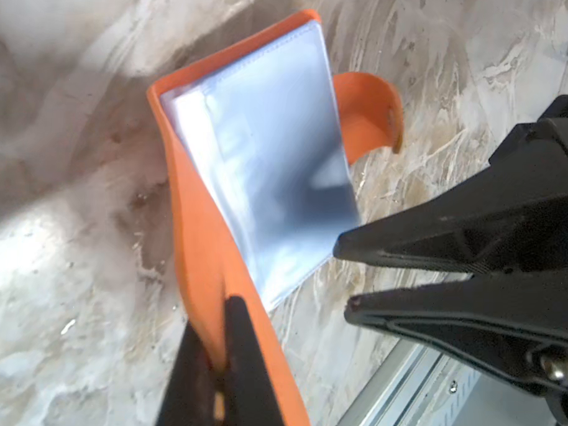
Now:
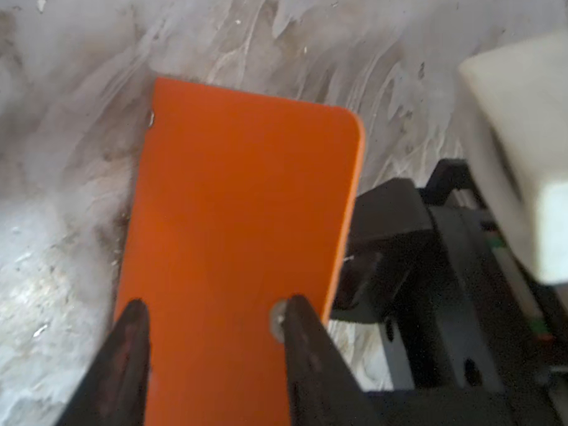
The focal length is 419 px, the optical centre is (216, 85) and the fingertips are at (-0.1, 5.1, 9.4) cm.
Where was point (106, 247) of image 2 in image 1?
[125, 232]
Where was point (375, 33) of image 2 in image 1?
out of view
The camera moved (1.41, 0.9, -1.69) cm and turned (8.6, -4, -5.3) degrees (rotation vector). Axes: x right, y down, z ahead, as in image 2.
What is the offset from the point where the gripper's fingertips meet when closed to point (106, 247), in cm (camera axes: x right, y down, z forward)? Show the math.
Match in image 1: (125, 232)
Lens distortion: small
Without the rotation = (125, 232) rotated by (-8.6, 4, 5.3) degrees = (134, 296)
Disparity in y = 296 - 247 = 49 px
Pixels from centre = 296 - 85 = 211 px
Depth = (focal length * move down - pixels from centre * move ahead) / disparity = (419 * 0.9 - 211 * (-1.69)) / 49 = (377.1 - (-356.59)) / 49 = 733.69 / 49 = 15.0 cm
Right of the camera ~ -3.9 cm
Down from the camera ~ 5.4 cm
Offset = (right, down, depth) - fingertips = (-3.9, 5.4, 15.0) - (-0.1, 5.1, 9.4) = (-3.8, 0.3, 5.6) cm
Between the fingers? no
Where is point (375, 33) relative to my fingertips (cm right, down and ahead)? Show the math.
Match in image 1: out of view, so can't triangulate
Estimated depth ~ 22.4 cm
Right of the camera ~ 8.5 cm
Down from the camera ~ -2.6 cm
Offset = (right, down, depth) - fingertips = (8.5, -2.6, 22.4) - (-0.1, 5.1, 9.4) = (8.6, -7.7, 13.0) cm
Between the fingers? no
